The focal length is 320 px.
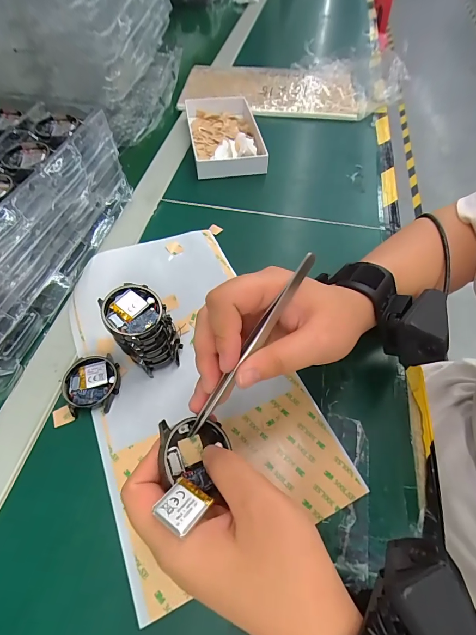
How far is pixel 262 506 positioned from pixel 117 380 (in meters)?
0.17

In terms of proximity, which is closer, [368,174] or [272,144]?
[368,174]

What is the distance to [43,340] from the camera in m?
0.30

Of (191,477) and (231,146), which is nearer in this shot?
(191,477)

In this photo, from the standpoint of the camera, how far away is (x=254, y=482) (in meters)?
0.16

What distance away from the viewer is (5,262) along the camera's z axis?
0.856 feet

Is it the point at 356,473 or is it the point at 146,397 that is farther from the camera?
the point at 146,397

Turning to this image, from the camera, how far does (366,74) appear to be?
608 mm

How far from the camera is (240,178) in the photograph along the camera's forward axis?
451mm

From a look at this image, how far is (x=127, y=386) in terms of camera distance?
0.28 meters

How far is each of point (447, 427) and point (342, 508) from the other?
19.5cm

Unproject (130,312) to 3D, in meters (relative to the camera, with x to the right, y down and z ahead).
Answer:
(-0.084, -0.004, 0.254)

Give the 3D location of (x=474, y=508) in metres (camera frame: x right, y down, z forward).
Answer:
(0.206, 0.167, 0.283)

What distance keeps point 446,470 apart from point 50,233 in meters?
0.44

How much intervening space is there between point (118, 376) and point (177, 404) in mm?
57

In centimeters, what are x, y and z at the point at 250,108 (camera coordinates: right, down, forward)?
(2.0, -34.5, 53.5)

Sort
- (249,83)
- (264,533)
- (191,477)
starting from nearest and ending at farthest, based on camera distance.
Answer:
(264,533), (191,477), (249,83)

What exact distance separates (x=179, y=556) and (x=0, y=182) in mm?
337

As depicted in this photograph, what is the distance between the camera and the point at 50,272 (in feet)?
1.02

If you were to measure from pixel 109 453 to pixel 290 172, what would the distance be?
61.9cm

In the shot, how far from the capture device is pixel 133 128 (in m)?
0.45

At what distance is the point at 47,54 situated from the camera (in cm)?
37.9

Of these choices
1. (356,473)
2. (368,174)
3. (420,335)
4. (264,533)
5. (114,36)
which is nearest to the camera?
(264,533)
